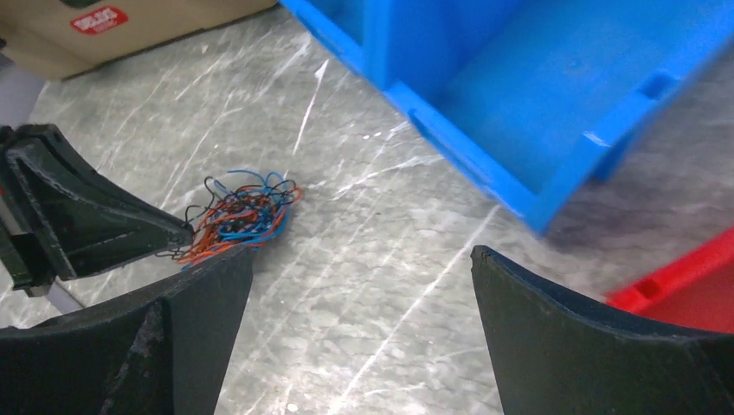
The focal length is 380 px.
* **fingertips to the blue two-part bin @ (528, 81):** 8.2 in
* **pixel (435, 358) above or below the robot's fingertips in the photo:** below
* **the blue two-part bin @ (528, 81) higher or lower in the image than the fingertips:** higher
